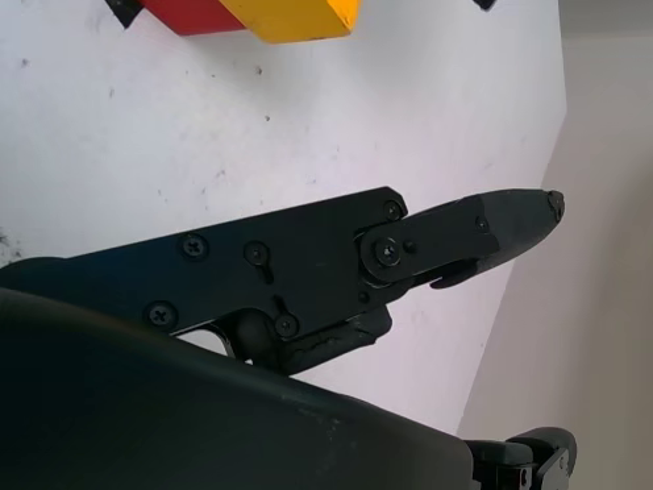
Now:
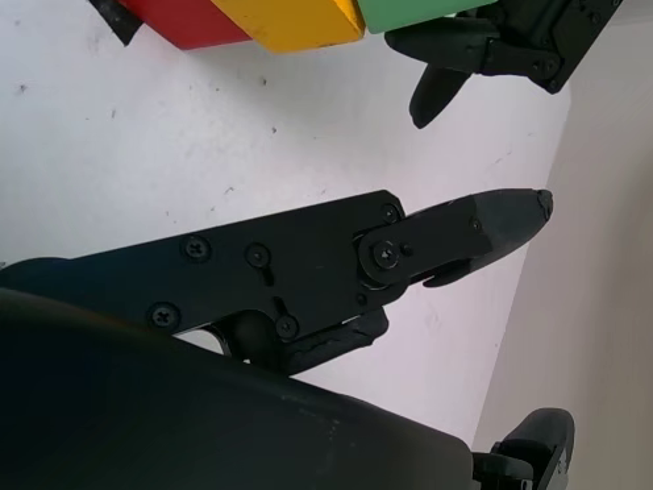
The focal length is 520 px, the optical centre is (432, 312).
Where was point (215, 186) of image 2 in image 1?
[207, 169]
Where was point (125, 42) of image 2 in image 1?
[125, 25]
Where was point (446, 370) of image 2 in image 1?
[431, 366]
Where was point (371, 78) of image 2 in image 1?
[366, 74]
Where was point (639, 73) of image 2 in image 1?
[637, 85]
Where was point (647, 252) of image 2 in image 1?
[636, 261]
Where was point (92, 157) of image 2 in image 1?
[88, 133]
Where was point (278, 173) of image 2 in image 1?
[270, 160]
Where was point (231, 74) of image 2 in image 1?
[227, 62]
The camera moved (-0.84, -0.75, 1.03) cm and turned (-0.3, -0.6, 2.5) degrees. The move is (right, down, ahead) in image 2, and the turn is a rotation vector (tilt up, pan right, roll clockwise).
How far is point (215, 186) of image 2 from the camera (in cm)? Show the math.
In image 1: (207, 169)
Lens distortion: small
With the camera's turn undone = (207, 169) rotated by (0.3, 0.6, -2.5) degrees = (207, 177)
Disparity in y = 177 − 186 = -9 px, too small to triangulate
Depth ≈ 26.1 cm
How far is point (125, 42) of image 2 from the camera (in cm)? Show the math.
In image 1: (125, 25)
Lens distortion: small
With the camera's turn undone = (125, 25) rotated by (0.3, 0.6, -2.5) degrees = (119, 37)
Disparity in x = 119 − 125 = -6 px, too small to triangulate
Depth ≈ 21.0 cm
